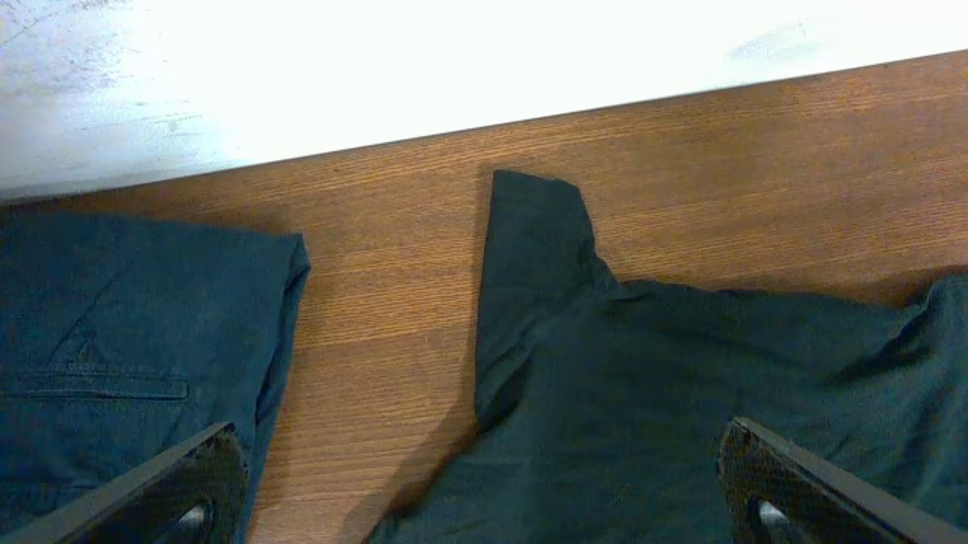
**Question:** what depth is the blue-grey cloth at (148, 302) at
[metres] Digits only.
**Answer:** 0.316

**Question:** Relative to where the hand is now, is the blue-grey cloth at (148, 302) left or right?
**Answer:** left

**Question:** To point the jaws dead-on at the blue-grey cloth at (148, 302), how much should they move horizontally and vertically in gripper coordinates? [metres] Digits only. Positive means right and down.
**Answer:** -0.218, 0.084

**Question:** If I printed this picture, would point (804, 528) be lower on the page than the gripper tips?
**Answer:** yes

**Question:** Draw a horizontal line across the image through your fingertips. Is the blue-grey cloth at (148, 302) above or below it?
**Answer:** above

